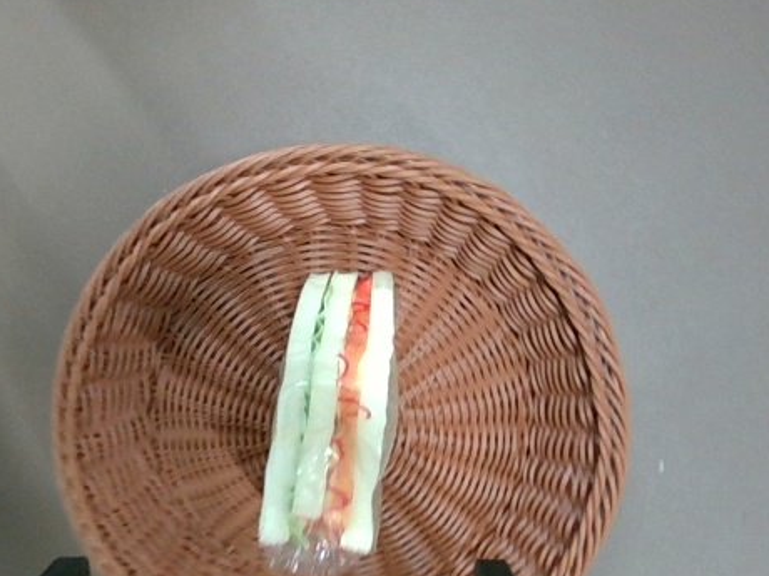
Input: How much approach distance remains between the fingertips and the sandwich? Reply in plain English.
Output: The sandwich lies ahead of the gripper tips, along the gripper axis, by 4.9 inches.
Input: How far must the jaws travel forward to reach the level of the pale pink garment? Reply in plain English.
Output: I can't see the pale pink garment here.
